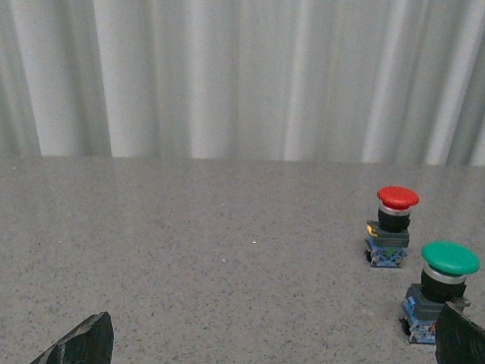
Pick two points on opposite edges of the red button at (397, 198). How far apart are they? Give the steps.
Physical size ≈ 3.6 cm
Edges: (379, 198), (418, 198)
Apparent size = 418 − 379 = 39 px
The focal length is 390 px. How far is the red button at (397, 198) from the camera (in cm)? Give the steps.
Depth = focal length × physical size ÷ apparent size = 390 × 3.6 ÷ 39 = 36.0 cm
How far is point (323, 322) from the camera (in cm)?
32.3
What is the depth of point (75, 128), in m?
0.676
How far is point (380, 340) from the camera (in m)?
0.305
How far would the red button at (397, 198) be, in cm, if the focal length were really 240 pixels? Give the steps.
Depth = focal length × physical size ÷ apparent size = 240 × 3.6 ÷ 39 = 22.2 cm
